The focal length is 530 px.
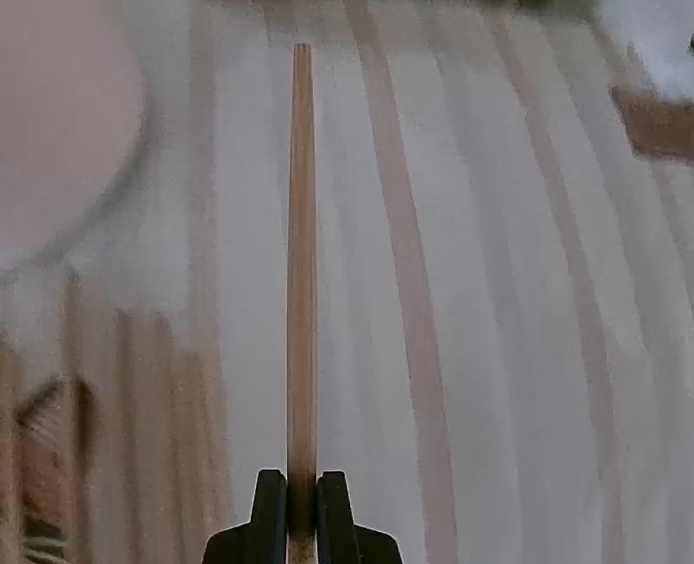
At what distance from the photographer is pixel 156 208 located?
21.2 cm

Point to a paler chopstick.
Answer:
(302, 248)

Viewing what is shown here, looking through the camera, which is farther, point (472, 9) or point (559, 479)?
point (472, 9)

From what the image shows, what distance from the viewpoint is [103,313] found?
19.5 centimetres

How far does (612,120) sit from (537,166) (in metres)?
0.073

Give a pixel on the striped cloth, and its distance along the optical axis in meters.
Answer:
[563, 300], 0.224 meters

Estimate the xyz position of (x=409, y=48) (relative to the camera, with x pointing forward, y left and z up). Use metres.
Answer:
(0.260, -0.034, 0.124)

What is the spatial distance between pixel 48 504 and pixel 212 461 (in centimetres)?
6.9

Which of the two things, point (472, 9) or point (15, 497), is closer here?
point (15, 497)

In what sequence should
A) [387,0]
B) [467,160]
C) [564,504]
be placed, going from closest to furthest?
[564,504]
[467,160]
[387,0]

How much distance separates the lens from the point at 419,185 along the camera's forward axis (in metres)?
0.231

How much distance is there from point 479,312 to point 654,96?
0.207m

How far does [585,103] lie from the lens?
0.267 meters

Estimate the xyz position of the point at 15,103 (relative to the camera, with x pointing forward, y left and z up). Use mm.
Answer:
(129, 96, 57)

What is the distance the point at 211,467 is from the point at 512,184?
18.2cm

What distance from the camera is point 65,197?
17.7 centimetres

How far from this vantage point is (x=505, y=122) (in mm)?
252

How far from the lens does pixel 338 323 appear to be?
8.10 inches

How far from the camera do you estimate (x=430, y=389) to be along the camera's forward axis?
0.663 feet
